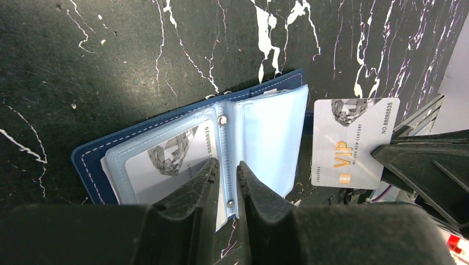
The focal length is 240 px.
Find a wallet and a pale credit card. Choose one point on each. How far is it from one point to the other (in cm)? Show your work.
Wallet: at (241, 126), depth ≈ 14.4 cm
Pale credit card: at (354, 121), depth ≈ 17.0 cm
Gap across the image ≈ 8.2 cm
Depth gap = 17.0 − 14.4 = 2.6 cm
Straight-line distance = √(gap across the image² + depth gap²) = √(8.2² + 2.6²) = 8.6 cm
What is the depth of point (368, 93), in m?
0.283
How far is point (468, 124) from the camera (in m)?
0.520
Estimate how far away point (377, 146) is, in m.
0.176
